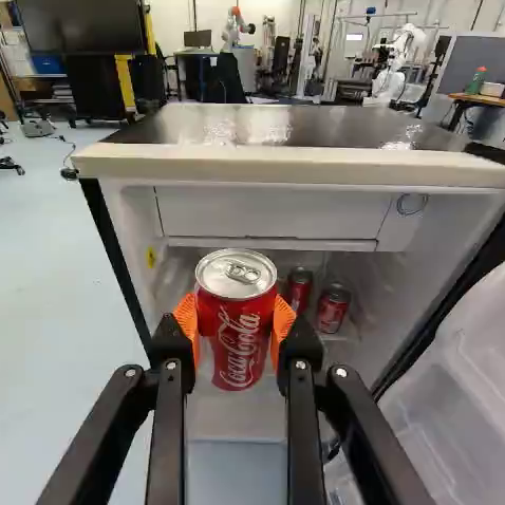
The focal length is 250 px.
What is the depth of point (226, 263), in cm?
17.9
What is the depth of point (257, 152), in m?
0.256
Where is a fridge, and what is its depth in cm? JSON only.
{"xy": [416, 224], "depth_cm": 37.1}
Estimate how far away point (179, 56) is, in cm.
564.3
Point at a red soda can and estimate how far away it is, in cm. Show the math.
Pixel: (335, 299)
Edges: (318, 302), (345, 313)
Span in pixels = sqrt((345 - 318)^2 + (313 - 302)^2) = 29 px
Real span ≈ 5.9 cm
Distance = focal length * real span / span in pixels = 250 * 5.9 / 29 = 50.9 cm
